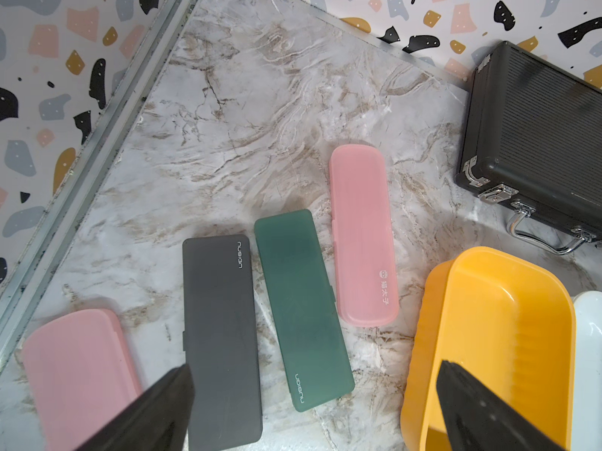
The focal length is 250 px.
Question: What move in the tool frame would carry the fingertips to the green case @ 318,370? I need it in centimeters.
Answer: Move the gripper 0.3 cm right, 15.4 cm down and 11.7 cm forward.

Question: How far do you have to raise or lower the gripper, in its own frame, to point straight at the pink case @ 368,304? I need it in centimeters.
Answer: The gripper's vertical error to the pink case @ 368,304, expressed in its own frame, is 11.8 cm down.

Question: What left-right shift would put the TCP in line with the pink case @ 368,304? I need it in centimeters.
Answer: 6.3 cm right.

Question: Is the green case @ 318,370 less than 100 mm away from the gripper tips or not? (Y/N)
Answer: N.

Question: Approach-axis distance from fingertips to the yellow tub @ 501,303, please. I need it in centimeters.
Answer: Roughly 20.8 cm.

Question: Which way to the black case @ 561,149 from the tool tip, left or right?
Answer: From what I can see, right.

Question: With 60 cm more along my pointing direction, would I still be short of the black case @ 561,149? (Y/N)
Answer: N.

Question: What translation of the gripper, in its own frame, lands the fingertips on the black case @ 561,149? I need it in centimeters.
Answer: Measured from the fingertips in gripper coordinates, the black case @ 561,149 lies 33.2 cm right, 3.1 cm up and 29.0 cm forward.

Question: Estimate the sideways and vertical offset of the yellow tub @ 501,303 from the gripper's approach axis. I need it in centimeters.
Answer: To line the gripper up with the yellow tub @ 501,303 in its own frame, it should move 25.6 cm right and 14.8 cm down.

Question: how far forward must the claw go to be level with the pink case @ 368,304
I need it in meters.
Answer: Around 0.172 m to go.

